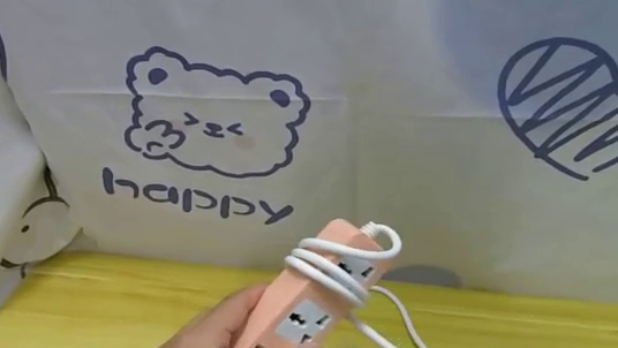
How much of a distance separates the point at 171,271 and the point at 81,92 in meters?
0.287

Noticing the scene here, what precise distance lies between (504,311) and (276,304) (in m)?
0.398

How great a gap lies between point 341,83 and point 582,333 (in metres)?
0.428

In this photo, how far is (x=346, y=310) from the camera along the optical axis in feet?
1.356

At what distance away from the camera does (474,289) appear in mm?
719

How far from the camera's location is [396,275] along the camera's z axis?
2.408 feet

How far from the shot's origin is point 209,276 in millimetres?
745

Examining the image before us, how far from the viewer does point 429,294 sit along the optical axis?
719 millimetres

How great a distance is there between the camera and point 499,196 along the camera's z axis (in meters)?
0.594

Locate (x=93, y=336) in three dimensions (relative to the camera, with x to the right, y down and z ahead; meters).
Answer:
(-0.235, 0.200, 0.661)

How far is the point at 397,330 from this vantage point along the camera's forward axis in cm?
64.7

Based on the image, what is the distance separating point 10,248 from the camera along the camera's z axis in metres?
0.708

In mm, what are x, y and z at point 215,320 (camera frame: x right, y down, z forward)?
(-59, 105, 381)

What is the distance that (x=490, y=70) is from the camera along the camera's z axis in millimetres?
485

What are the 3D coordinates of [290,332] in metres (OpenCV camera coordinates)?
(-0.012, 0.121, 0.398)

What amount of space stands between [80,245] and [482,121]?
1.760 ft
